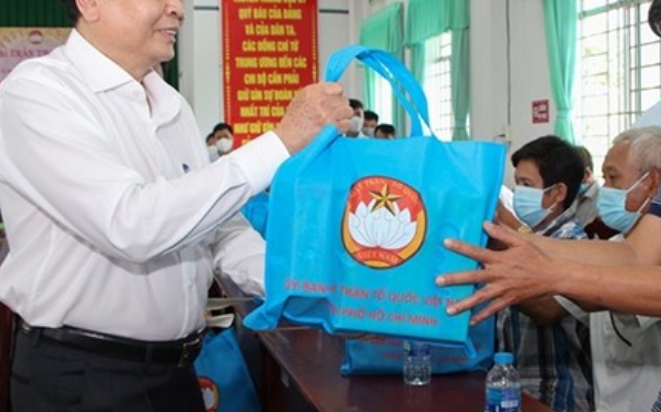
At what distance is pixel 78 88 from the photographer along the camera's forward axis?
1.55 meters

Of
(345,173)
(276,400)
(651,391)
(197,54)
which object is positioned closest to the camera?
(345,173)

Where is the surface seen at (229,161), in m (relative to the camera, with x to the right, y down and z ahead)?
(-0.16, -0.07, 1.38)

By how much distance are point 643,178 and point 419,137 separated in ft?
3.92

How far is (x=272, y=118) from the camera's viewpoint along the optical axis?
970 centimetres

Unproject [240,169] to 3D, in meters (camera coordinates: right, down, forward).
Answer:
(-0.14, -0.06, 1.37)

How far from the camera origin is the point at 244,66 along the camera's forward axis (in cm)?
971

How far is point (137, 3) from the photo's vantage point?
5.15 feet

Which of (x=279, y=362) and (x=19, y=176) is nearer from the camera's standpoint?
(x=19, y=176)

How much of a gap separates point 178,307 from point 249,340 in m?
1.14

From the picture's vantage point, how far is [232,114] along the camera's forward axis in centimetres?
961

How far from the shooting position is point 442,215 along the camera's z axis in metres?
1.31

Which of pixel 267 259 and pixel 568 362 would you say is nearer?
pixel 267 259

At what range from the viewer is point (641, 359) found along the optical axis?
2035 millimetres

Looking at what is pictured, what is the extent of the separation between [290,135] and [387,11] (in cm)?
791

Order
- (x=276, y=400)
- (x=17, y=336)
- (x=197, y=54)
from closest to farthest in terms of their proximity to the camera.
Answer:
(x=17, y=336)
(x=276, y=400)
(x=197, y=54)

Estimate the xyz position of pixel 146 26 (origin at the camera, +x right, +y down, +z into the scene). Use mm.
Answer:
(-324, -317, 1588)

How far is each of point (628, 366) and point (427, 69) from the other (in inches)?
259

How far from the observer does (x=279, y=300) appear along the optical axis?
1358 mm

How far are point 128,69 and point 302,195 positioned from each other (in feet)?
1.65

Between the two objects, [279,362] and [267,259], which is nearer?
[267,259]

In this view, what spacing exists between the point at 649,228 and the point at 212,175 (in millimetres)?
763

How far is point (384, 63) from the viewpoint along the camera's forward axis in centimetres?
146
